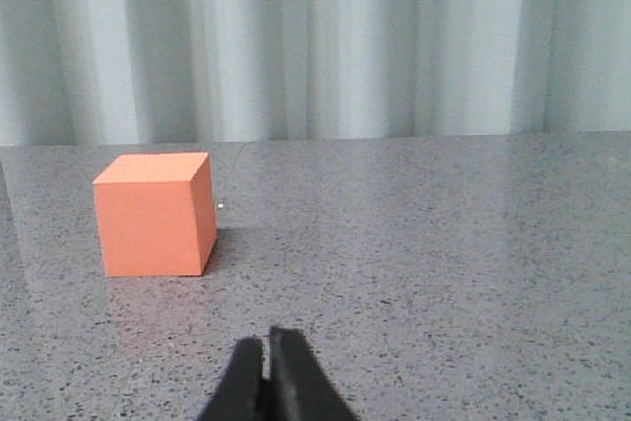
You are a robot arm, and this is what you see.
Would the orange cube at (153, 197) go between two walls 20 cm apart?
yep
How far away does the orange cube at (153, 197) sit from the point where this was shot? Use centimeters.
about 39.1 cm
